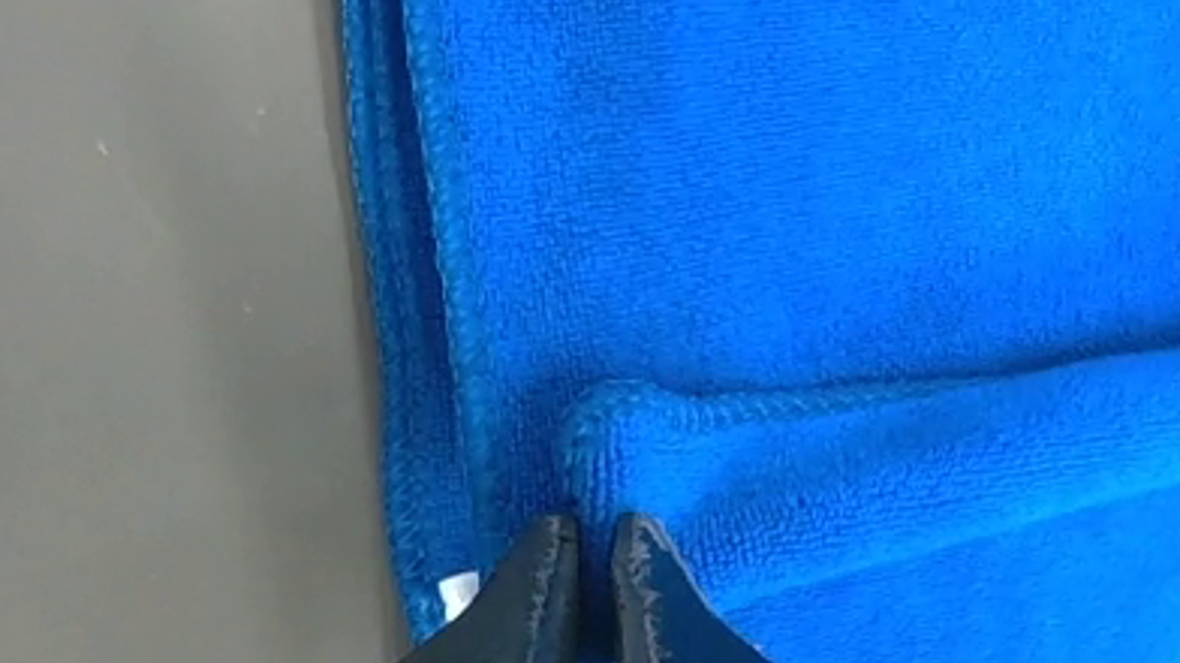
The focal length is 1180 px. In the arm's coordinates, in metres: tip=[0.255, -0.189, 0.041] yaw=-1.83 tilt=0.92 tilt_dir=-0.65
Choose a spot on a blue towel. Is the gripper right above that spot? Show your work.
Blue towel: at (940, 113)
Where the gripper would land: (516, 518)
Gap right in the image ~ 0.072 m
Gap up in the image ~ 0.063 m
Image right, in the arm's axes = (cos(yaw), sin(yaw)) = (cos(-1.83), sin(-1.83)) = (-0.256, -0.967)
Image up, in the arm's axes = (-sin(yaw), cos(yaw)) = (0.967, -0.256)
Move = gap right * image right + gap up * image up = 0.072 * (-0.256, -0.967) + 0.063 * (0.967, -0.256) = (0.042, -0.086) m
New position = tip + move = (0.255, -0.189) + (0.042, -0.086) = (0.297, -0.275) m
Length of the move = sqrt(0.042**2 + (-0.086)**2) = 0.096 m
Lined up (within 0.02 m)? 0.096 >= 0.02, so no
